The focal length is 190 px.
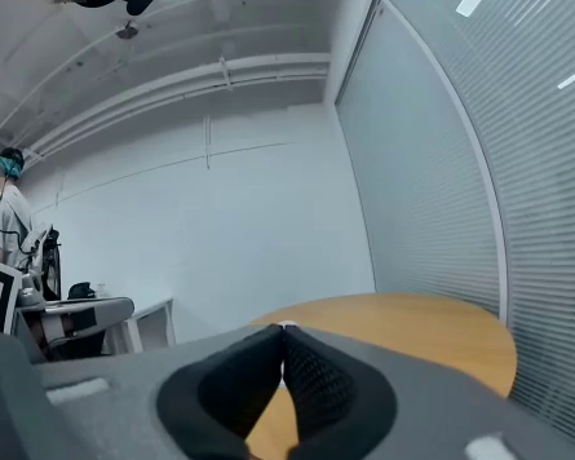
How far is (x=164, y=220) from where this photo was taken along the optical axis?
6.020 feet

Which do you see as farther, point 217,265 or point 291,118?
point 291,118

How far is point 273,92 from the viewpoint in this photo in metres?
2.059

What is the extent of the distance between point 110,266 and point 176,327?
1061mm

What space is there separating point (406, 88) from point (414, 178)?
0.481 meters

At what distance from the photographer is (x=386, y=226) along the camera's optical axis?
1257mm

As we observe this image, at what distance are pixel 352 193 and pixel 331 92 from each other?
42.11 inches

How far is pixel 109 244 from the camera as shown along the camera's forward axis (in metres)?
1.773

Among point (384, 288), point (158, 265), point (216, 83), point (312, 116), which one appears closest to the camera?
point (384, 288)

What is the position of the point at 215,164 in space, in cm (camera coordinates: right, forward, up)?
(-76.0, 192.1, 68.9)

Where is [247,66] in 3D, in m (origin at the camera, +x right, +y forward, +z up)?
(-0.367, 1.482, 1.525)

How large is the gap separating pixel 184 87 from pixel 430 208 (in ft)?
7.521

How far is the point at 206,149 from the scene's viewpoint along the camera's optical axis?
6.373 ft

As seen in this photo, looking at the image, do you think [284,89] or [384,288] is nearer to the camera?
[384,288]

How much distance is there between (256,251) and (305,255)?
0.464 m

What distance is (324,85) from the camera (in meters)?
1.845

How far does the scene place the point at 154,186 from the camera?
187.2 cm

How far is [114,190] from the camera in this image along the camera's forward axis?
6.060 feet

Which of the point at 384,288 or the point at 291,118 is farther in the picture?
the point at 291,118

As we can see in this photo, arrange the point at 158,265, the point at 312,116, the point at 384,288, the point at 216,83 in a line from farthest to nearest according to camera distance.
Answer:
the point at 312,116, the point at 158,265, the point at 216,83, the point at 384,288

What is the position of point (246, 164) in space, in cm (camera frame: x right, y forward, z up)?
(-42.5, 192.8, 67.5)

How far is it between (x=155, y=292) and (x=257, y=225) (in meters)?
1.296

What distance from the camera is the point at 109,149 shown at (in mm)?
1914
